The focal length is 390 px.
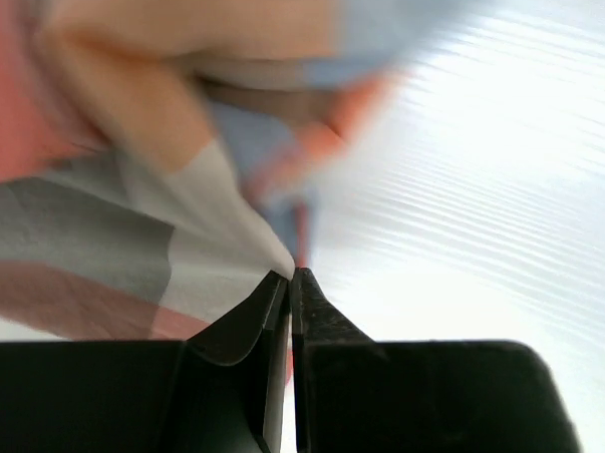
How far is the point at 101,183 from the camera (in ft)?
0.501

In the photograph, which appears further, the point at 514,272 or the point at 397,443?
the point at 514,272

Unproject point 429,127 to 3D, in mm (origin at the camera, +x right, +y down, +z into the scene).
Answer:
(47, -37, 146)

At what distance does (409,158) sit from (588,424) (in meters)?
0.154

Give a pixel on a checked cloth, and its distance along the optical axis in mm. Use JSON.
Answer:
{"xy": [133, 185], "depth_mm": 152}

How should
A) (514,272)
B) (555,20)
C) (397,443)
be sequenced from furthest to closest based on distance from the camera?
(514,272) > (555,20) > (397,443)

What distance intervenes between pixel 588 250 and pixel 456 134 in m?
0.072

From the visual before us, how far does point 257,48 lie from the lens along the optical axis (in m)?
0.133

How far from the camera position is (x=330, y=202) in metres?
0.164

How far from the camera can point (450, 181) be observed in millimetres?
150

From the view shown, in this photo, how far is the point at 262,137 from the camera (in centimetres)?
15.4

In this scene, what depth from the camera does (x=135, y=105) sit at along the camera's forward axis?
14.2 centimetres

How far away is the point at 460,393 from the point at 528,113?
5.54 inches

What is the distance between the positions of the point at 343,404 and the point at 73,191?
0.516ft

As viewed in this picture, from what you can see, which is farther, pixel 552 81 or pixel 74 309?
pixel 74 309

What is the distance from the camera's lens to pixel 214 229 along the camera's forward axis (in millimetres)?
157

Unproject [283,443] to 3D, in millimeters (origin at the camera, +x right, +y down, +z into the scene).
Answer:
(-9, 106, 189)

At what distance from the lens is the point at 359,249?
17.0cm
